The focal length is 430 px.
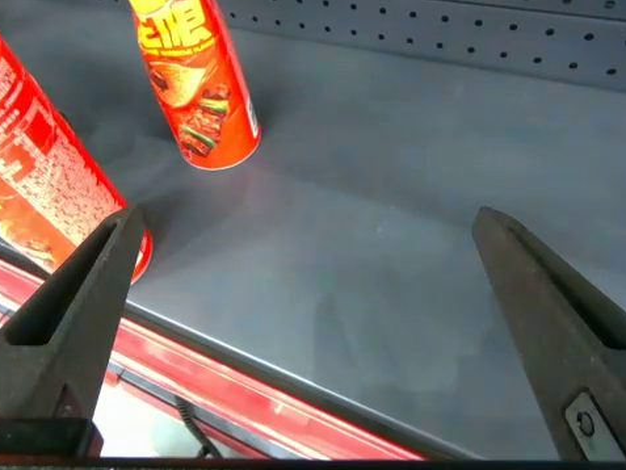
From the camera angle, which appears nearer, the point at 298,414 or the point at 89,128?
the point at 298,414

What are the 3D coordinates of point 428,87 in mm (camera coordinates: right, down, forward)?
(94, -121, 364)

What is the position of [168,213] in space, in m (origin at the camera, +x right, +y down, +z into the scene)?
(-0.105, -0.016, 0.305)

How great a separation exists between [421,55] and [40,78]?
0.37 metres

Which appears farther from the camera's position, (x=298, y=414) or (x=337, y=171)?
(x=337, y=171)

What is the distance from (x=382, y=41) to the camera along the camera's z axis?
382 millimetres

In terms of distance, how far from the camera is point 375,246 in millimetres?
282

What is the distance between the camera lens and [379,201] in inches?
11.87

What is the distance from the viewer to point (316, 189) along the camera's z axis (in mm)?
310

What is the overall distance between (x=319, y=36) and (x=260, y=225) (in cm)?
20.8

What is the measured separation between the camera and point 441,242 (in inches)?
11.07

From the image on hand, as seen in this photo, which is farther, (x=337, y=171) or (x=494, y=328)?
(x=337, y=171)

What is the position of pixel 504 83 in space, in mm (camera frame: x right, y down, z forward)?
(153, -122, 361)

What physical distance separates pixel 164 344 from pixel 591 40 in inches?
14.21

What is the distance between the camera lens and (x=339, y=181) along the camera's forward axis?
31.3 cm

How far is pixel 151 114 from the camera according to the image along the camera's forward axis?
368 mm

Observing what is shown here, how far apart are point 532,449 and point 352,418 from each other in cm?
8.5

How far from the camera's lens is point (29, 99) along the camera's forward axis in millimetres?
172

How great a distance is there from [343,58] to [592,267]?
0.835 ft

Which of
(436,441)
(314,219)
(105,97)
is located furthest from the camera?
(105,97)

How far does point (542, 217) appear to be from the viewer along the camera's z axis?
28.9 centimetres

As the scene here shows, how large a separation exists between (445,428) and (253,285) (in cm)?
13.1

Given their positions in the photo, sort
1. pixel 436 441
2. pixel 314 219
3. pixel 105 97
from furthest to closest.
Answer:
pixel 105 97 → pixel 314 219 → pixel 436 441
